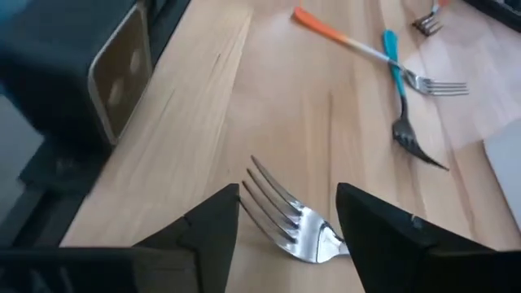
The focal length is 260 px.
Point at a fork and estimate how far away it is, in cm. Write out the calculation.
Position in the image: (291, 224)
Endpoints: (243, 181), (330, 258)
Apparent size = √((330 - 243)² + (258 - 181)²) = 116 px
Physical size ≈ 5.6 cm
Depth = focal length · physical size / apparent size = 260 · 5.6 / 116 = 12.6 cm
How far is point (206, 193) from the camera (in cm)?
12.2
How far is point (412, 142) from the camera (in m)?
0.20
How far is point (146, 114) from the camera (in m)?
0.13
